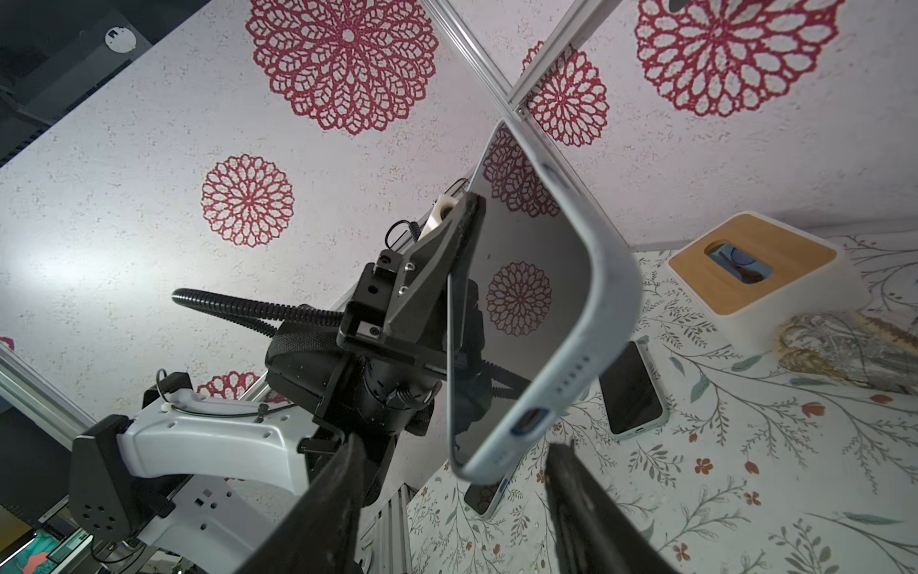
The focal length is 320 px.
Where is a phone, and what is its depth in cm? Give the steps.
Position in the image: (636, 409)
Opposite edges: (604, 402), (652, 380)
Size in the image = √((652 - 604)² + (402 - 380)²) = 53 px
True size ≈ 7.0 cm
Depth = focal length × true size / size in the image = 320 × 7.0 / 53 = 42.3 cm
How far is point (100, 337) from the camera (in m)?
0.60
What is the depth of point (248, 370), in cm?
66.0
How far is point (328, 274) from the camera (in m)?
0.68
